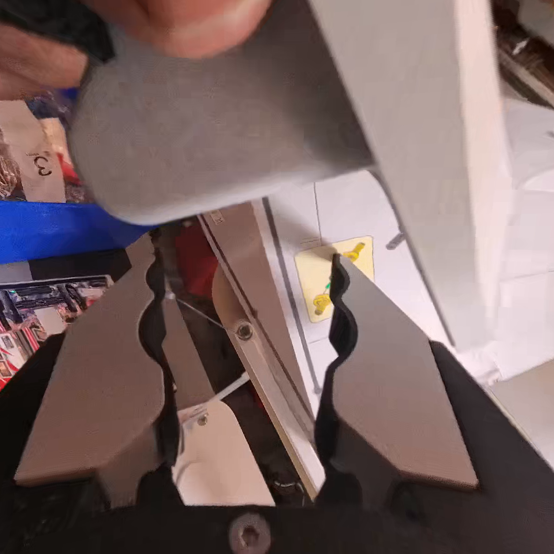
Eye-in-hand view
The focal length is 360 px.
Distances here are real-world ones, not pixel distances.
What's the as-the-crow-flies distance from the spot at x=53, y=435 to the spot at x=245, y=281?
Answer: About 22.1 centimetres apart.
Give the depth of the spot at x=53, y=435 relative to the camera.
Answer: Around 6.2 centimetres.
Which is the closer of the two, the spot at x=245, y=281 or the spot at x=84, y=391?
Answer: That's the spot at x=84, y=391.
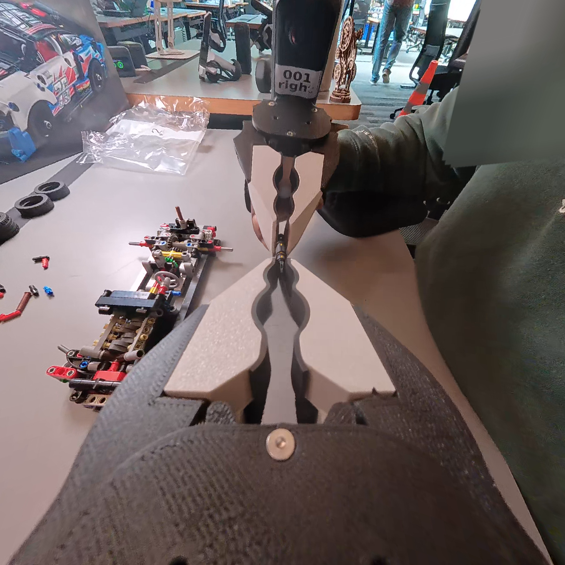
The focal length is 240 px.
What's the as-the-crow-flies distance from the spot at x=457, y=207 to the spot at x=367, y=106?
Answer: About 363.3 centimetres apart.
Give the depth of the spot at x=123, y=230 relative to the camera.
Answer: Around 34.9 centimetres.
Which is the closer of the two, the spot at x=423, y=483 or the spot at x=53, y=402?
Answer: That's the spot at x=423, y=483.
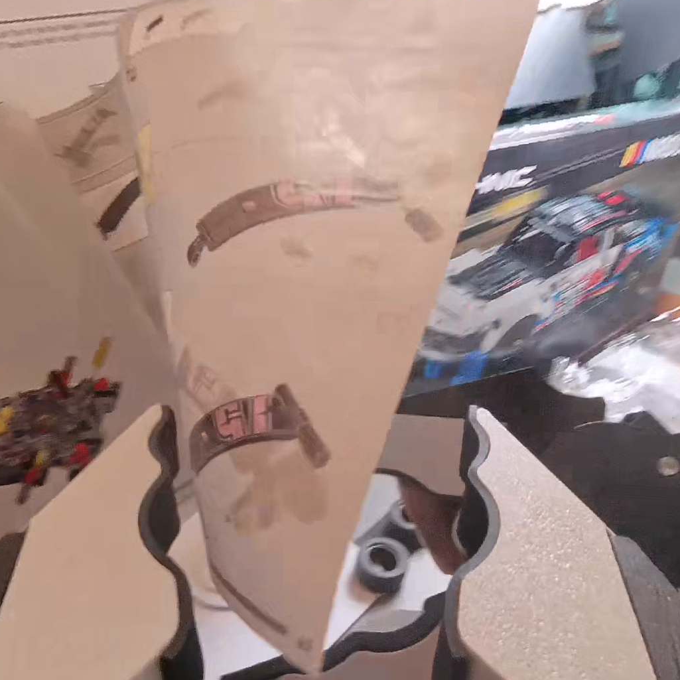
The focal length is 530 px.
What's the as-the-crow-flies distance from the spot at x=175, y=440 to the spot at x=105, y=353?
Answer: About 17.0 centimetres apart.
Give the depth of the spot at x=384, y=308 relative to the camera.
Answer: Around 10.7 centimetres.
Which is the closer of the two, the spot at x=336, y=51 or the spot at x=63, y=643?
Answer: That's the spot at x=63, y=643.
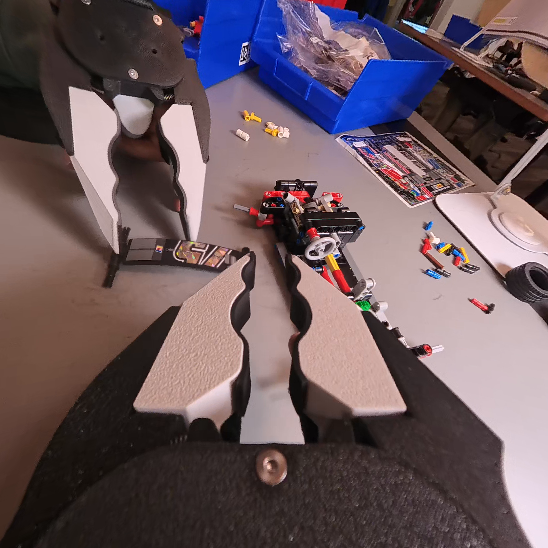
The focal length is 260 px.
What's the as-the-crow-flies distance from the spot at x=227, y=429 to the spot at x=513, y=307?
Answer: About 32.3 centimetres apart.
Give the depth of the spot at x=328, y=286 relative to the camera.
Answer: Around 10.7 centimetres.
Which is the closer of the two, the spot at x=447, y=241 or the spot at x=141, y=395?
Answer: That's the spot at x=141, y=395.
